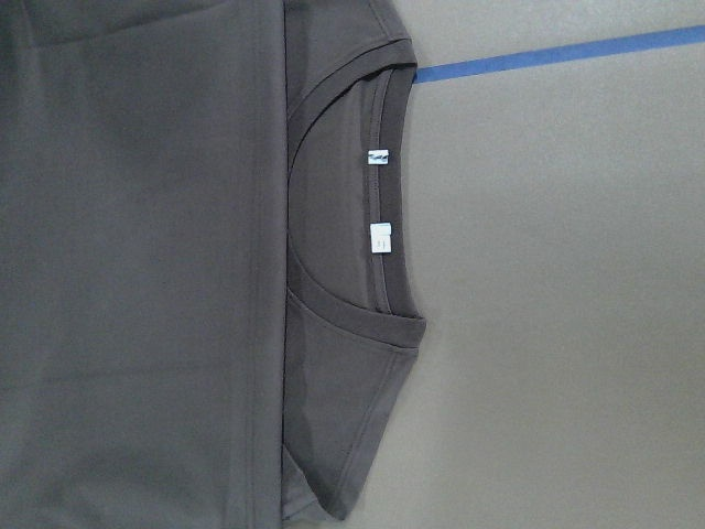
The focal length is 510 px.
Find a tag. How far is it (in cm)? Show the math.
Pixel: (380, 230)
Edges: (380, 223), (380, 252)
Size in the image = 252 - 223 = 29 px
Real size ≈ 1.9 cm
Distance = focal length * real size / size in the image = 510 * 1.9 / 29 = 33.4 cm
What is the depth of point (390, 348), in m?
0.312
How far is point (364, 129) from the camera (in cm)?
33.6
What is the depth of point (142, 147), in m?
0.387
